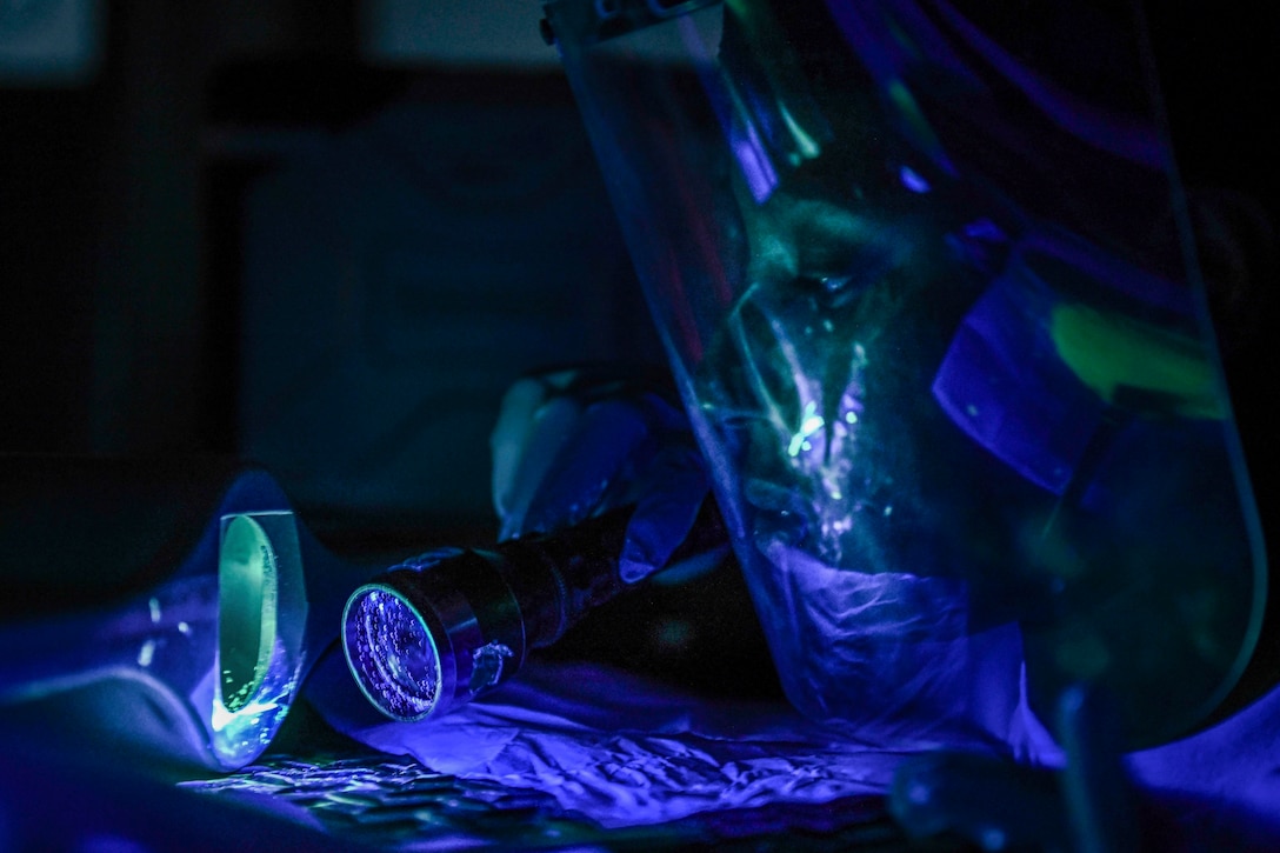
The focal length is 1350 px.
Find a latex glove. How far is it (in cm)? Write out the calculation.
Position in the image: (598, 459)
Edge pixels: (498, 420), (702, 500)
Size in pixels = √((702 - 498)² + (500 - 420)²) = 219 px
Real size ≈ 11.0 cm
Depth = focal length × real size / size in pixels = 1350 × 11.0 / 219 = 67.8 cm
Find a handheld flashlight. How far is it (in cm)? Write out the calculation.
Position in the image: (488, 611)
Edge pixels: (350, 665), (718, 511)
Size in pixels = √((718 - 350)² + (665 - 511)²) = 399 px
Real size ≈ 15.2 cm
Depth = focal length × real size / size in pixels = 1350 × 15.2 / 399 = 51.4 cm
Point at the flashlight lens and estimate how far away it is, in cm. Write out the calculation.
Position in the image: (392, 653)
Edge pixels: (364, 590), (420, 719)
Size in pixels = √((420 - 364)² + (719 - 590)²) = 141 px
Real size ≈ 5.4 cm
Depth = focal length × real size / size in pixels = 1350 × 5.4 / 141 = 51.7 cm
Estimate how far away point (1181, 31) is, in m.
0.456
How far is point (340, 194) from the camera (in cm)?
89.8
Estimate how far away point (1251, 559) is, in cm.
42.9
